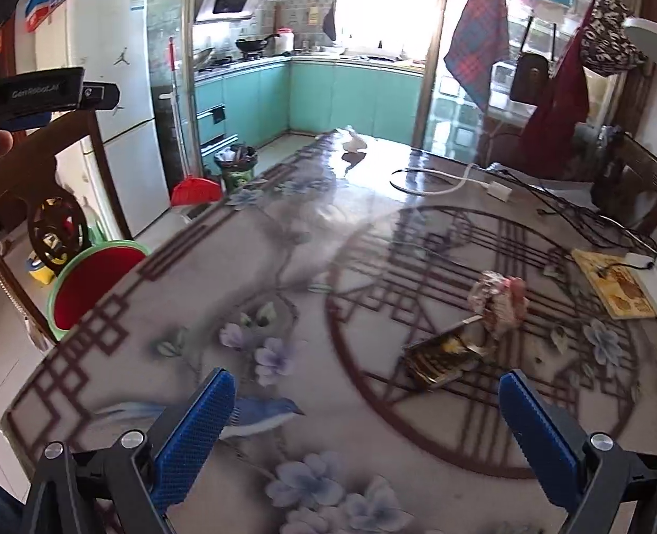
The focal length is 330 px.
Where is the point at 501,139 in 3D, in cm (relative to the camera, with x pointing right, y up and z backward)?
(60.2, 46.8, -98.1)

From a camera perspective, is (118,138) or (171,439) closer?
(171,439)

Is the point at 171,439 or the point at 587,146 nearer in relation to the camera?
the point at 171,439

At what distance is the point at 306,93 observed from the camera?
263.4cm

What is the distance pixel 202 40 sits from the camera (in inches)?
81.87

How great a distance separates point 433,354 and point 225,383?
0.23 metres

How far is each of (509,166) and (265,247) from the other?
0.97 meters

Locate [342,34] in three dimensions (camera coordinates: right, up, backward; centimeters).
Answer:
(6.5, 226.7, -258.4)

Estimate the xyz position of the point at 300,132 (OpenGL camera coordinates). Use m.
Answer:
(-0.289, 1.274, -2.904)

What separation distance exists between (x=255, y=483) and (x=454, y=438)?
169 millimetres

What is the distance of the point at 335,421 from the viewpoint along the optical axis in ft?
0.82

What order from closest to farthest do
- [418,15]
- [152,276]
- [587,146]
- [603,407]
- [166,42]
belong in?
[603,407] → [152,276] → [587,146] → [166,42] → [418,15]

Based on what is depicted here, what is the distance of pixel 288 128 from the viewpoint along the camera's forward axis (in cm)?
290.1

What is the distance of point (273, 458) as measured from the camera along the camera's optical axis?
22.3 centimetres

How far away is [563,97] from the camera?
2.258 feet

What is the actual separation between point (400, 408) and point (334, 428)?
0.06 m

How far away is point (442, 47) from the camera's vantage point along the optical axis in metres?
0.91

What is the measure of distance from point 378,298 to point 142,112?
176.9 cm

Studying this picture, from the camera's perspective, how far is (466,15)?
29.84 inches

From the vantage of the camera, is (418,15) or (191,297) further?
(418,15)

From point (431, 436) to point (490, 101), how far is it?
111.0 cm

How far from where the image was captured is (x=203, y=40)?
2092mm

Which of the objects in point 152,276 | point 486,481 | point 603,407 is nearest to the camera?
point 486,481
